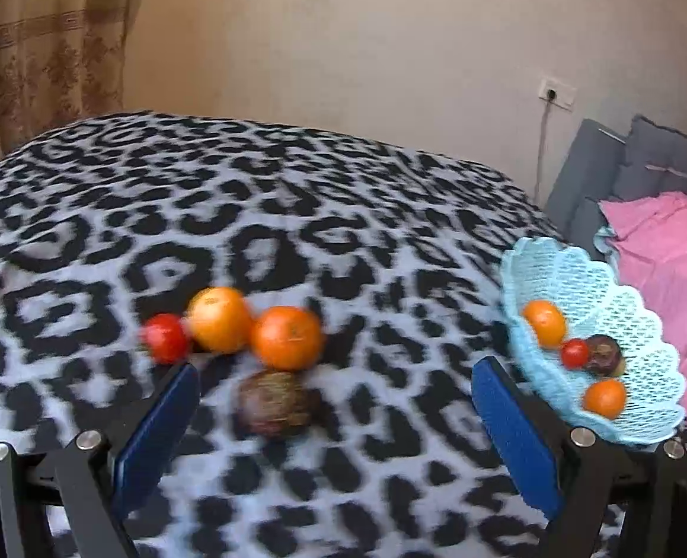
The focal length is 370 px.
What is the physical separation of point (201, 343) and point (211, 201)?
158 mm

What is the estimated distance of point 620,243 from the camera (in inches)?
40.87

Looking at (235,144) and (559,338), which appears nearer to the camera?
(559,338)

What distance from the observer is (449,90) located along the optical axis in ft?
3.517

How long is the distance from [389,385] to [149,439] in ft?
0.567

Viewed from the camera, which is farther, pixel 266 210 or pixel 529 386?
pixel 266 210

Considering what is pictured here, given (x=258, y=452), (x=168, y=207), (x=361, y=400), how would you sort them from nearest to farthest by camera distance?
(x=258, y=452) < (x=361, y=400) < (x=168, y=207)

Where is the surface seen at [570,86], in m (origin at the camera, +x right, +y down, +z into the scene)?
(0.877, -0.721, 1.055)

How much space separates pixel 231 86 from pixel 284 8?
30.6 cm

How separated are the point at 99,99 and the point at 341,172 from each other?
3.367ft

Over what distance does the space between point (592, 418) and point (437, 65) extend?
3.813 feet

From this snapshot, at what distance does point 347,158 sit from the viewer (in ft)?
1.489

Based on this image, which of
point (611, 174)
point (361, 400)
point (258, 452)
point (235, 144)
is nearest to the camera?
point (258, 452)

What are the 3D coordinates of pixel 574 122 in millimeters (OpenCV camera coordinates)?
(926, -608, 1146)

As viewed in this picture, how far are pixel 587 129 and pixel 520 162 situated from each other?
0.340m

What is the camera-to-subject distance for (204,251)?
264mm

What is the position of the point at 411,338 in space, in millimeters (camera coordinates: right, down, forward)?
(49, 43, 257)

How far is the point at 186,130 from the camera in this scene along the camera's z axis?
410 millimetres

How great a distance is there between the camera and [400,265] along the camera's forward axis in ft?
1.023

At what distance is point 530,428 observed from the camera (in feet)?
0.240

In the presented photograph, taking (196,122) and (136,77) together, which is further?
(136,77)

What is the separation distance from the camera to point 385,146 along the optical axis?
50.8cm

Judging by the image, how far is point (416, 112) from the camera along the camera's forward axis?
111.5cm
